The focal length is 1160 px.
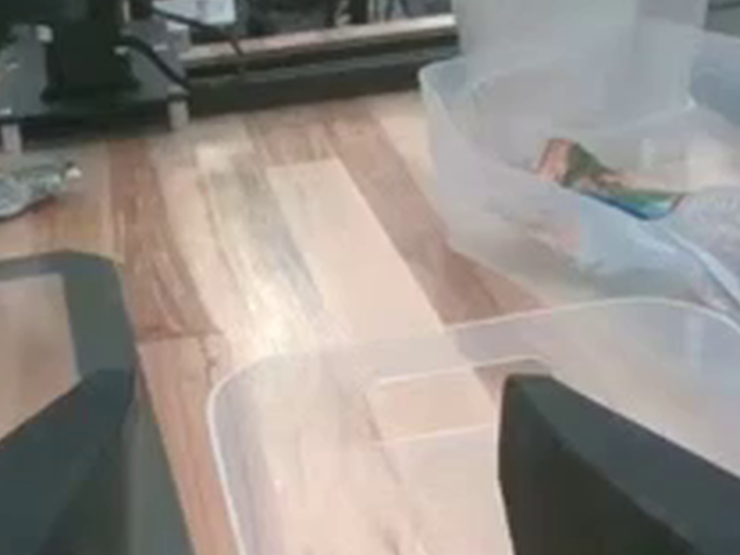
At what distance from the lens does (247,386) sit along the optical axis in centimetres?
45.1

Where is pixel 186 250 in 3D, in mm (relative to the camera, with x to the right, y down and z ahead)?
(-92, -13, 565)

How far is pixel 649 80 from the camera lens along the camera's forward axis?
1.989 feet

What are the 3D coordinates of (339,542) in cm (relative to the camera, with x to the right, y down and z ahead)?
(-1.1, 8.3, 36.9)

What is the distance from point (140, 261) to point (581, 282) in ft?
0.681

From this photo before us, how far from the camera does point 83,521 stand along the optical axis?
78mm

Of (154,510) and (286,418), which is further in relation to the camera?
(286,418)

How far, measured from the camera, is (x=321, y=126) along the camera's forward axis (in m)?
0.717

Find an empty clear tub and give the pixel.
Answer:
[499, 531]

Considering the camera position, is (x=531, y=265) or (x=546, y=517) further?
(x=531, y=265)

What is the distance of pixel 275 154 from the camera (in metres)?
0.676

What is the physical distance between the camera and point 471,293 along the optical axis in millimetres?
511

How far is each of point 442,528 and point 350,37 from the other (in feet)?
1.689

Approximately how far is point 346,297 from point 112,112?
28.0 centimetres

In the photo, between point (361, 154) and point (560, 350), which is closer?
point (560, 350)

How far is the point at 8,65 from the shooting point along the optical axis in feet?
2.425

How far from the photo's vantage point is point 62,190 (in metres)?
0.640

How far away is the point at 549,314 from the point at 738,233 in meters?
0.095
